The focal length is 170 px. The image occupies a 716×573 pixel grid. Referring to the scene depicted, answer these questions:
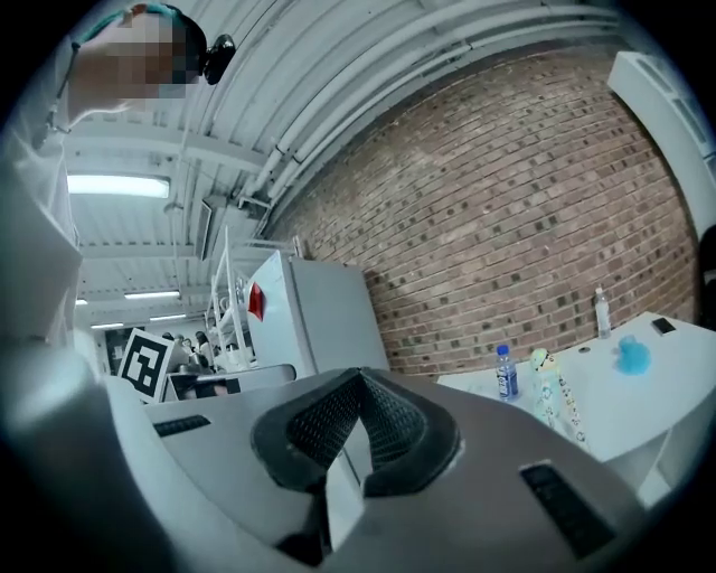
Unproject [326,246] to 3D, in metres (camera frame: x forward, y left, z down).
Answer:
(1.318, 0.259, -0.312)

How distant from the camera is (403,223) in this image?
0.925 m

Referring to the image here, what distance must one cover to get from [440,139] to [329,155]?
0.946 m

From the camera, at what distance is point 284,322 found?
600 millimetres

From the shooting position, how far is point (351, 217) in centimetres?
114.7

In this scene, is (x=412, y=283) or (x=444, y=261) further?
(x=412, y=283)

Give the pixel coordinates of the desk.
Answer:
(659, 402)

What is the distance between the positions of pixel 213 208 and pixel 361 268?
67.19 inches

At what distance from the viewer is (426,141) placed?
2.587 ft

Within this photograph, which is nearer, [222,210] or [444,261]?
[444,261]

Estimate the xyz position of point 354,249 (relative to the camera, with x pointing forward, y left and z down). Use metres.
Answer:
(1.149, 0.031, -0.254)

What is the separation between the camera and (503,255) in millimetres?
633

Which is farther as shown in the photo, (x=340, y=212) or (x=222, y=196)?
(x=222, y=196)

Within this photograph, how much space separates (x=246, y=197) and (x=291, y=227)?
54.7 centimetres

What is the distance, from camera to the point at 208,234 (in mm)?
1681

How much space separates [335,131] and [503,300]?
1.490 m

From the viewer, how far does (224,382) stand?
12.0 cm

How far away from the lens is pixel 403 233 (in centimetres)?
93.0
